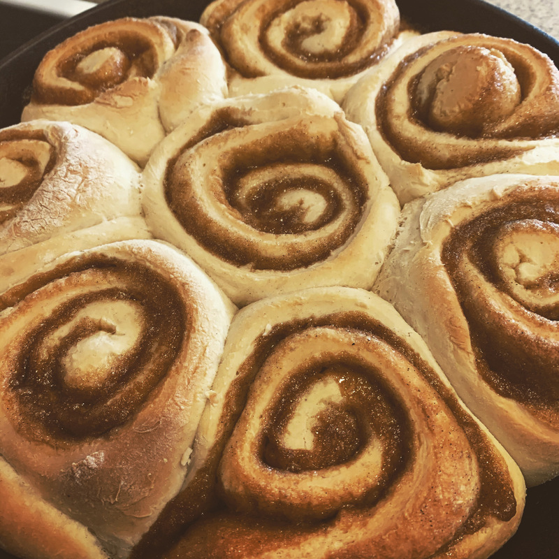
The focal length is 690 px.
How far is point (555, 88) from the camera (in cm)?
22.7
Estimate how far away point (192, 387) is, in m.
0.20
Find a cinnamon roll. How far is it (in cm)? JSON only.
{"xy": [271, 195], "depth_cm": 23.4}
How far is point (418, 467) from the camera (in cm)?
18.6
